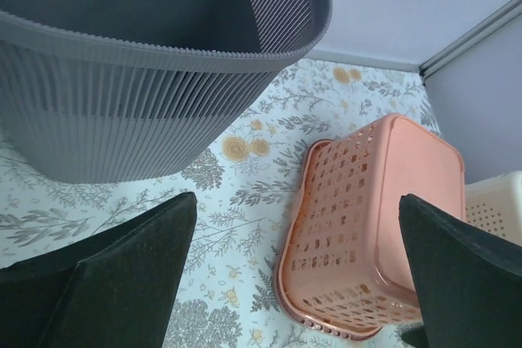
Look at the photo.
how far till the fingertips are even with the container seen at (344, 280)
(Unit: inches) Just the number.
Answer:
2.0
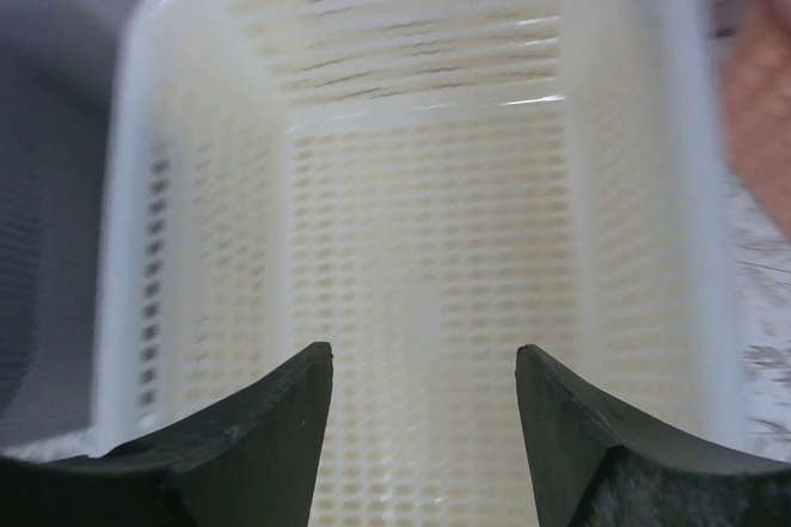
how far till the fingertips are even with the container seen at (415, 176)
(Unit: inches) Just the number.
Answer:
7.2
